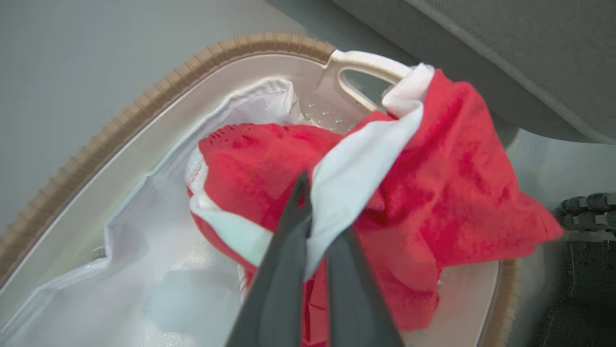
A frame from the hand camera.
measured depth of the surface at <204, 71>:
150 mm
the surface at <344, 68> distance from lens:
149 mm
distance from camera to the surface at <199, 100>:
161 mm
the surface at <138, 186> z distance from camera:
156 mm
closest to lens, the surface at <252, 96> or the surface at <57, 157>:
the surface at <252, 96>
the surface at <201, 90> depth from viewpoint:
157 mm
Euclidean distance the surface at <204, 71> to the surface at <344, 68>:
91 mm
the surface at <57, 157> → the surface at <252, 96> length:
263 mm
